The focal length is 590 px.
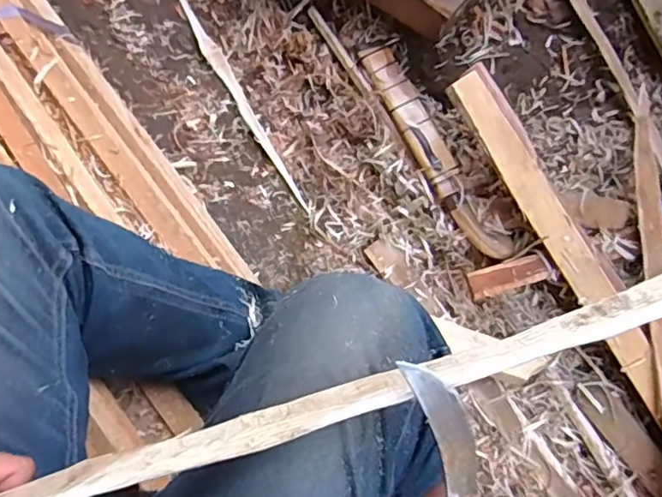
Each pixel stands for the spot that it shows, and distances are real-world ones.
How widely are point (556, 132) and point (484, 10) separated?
25.5 centimetres

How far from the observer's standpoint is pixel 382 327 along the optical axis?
1.263 feet

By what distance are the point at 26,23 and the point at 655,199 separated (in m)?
0.968

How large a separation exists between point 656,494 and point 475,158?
2.054 ft

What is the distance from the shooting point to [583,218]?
968 millimetres

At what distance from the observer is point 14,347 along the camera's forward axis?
436 millimetres

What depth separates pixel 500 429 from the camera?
1007mm

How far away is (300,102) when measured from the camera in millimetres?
1126

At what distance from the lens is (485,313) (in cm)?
103.6

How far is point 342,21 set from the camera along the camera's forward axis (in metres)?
1.138

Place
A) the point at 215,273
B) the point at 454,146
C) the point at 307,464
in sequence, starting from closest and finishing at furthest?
1. the point at 307,464
2. the point at 215,273
3. the point at 454,146

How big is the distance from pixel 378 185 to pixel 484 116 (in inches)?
9.21

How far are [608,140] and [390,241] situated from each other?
1.353 feet

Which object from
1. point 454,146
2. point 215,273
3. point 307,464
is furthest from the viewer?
point 454,146

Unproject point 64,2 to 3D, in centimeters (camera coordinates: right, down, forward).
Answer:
(-47.5, -43.9, 104.6)

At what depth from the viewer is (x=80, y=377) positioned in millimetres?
479

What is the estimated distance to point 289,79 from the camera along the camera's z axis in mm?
1131

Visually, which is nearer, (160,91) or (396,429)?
(396,429)

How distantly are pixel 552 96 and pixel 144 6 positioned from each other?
0.766 meters

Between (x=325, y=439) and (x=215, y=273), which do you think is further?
(x=215, y=273)

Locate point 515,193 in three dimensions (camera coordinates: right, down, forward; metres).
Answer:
(0.292, -0.087, 0.939)

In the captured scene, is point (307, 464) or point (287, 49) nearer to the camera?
point (307, 464)

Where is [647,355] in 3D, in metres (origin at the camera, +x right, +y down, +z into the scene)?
(0.500, 0.168, 0.942)
